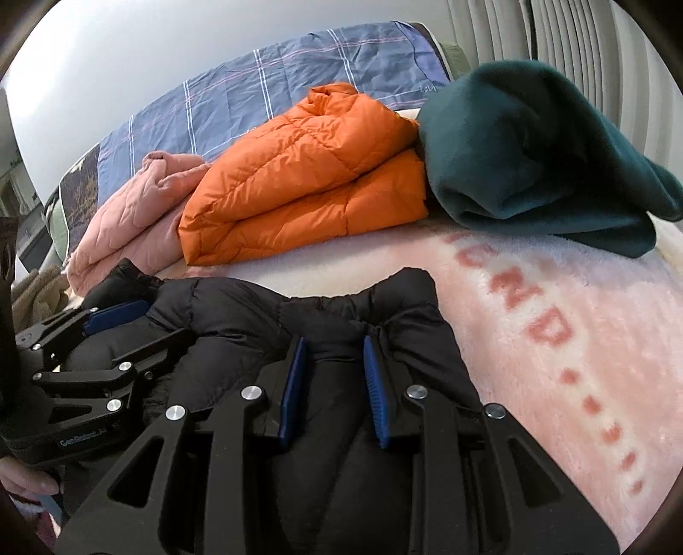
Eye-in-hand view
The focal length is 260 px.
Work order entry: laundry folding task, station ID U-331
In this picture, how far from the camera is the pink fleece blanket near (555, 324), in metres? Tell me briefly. About 0.104m.
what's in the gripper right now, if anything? A black puffy quilted fabric item.
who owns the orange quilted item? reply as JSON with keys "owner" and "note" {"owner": null, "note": "can't tell who owns it from the photo"}
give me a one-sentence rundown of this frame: Black gripper jaws with blue pads are on a black puffy fabric item, with pink, orange and dark green folded fabrics behind it on a pink plush blanket and a blue plaid cloth at the back.
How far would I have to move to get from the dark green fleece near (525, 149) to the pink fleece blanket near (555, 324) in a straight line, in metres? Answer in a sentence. I get 0.103m.
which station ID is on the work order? The station ID is U-331.
